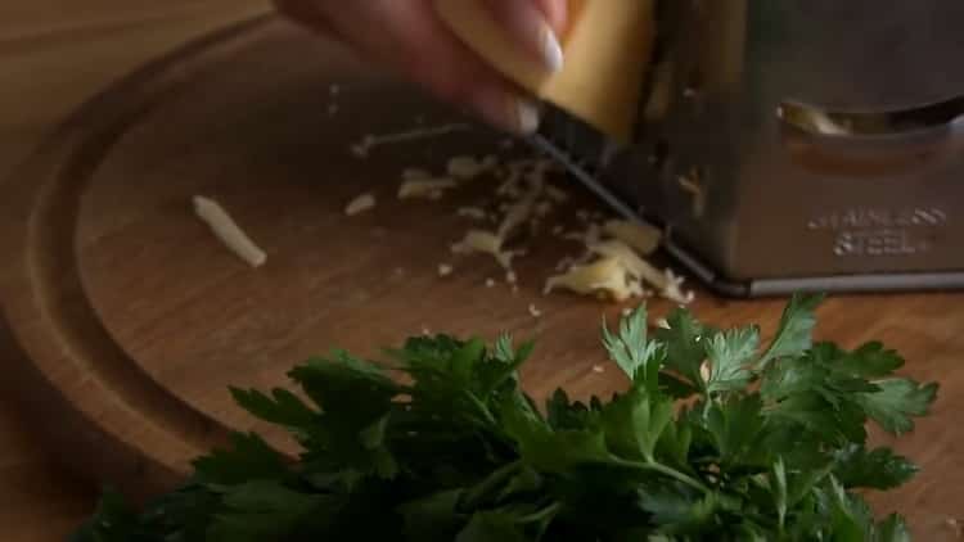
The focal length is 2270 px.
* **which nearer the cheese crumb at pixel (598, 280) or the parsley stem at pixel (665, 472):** The parsley stem.
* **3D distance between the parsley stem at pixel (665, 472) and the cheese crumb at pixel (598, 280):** 7.0 in.
